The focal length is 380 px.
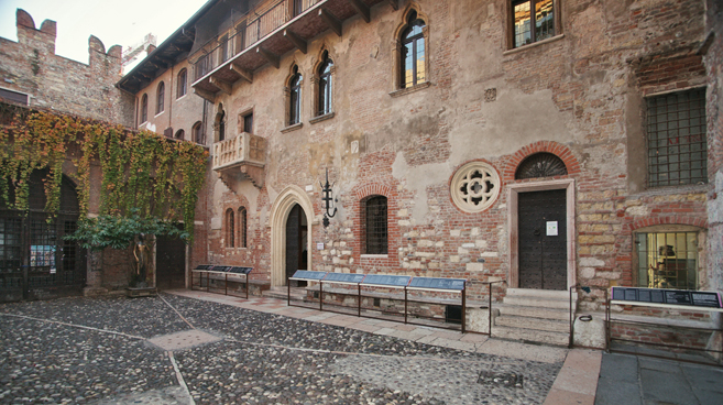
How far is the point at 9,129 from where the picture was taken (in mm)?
11211

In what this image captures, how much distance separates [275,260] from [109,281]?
19.4 ft

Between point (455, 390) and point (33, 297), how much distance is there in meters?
13.1

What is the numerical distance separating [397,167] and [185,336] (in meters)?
5.93

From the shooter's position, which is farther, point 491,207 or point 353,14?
point 353,14

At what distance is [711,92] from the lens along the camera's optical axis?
19.2 feet

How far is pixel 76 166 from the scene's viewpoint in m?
12.5

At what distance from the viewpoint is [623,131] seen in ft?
22.0

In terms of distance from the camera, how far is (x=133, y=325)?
320 inches

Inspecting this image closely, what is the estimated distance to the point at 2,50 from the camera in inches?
670

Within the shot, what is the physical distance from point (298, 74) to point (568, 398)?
463 inches

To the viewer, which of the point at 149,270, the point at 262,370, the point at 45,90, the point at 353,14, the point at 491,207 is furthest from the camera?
the point at 45,90

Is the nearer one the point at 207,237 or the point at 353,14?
the point at 353,14

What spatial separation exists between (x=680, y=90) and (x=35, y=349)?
11.3m

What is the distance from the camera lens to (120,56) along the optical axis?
70.8 feet

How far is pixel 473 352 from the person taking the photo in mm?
5891

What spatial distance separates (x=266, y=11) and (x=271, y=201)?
21.3 feet

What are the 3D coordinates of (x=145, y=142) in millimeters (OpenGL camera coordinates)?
(-7776, 2162, -13812)

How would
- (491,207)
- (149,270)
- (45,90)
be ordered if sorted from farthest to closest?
(45,90) > (149,270) > (491,207)

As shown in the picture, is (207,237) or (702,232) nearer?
(702,232)

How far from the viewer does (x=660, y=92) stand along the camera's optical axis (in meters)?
6.43

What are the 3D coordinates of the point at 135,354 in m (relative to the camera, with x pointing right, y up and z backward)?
(-3.52, -2.38, -5.98)

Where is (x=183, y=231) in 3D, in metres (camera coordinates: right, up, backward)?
(-6.62, -1.08, -14.23)
